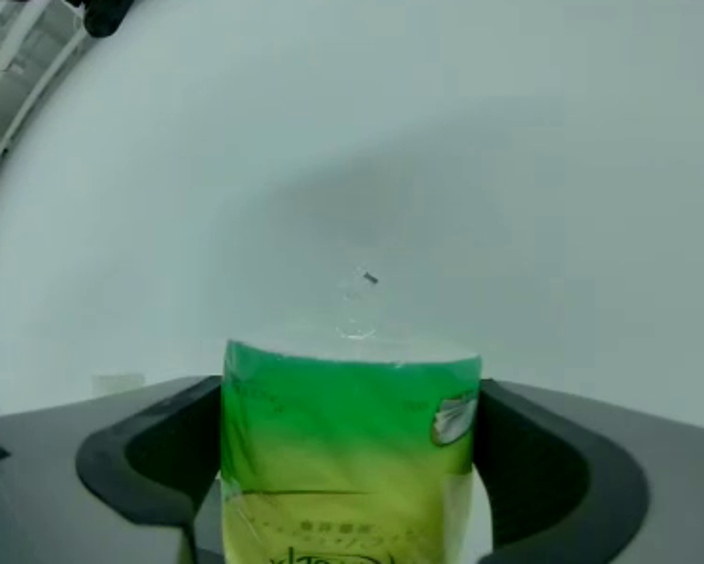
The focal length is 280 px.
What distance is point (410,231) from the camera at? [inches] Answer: 7.1 inches.
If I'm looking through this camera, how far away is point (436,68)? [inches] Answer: 7.2 inches.
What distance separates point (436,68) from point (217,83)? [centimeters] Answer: 25.4 centimeters.
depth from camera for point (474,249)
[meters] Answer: 0.165 meters.
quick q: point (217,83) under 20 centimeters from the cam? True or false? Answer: False.
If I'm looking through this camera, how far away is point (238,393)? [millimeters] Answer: 65 millimeters.
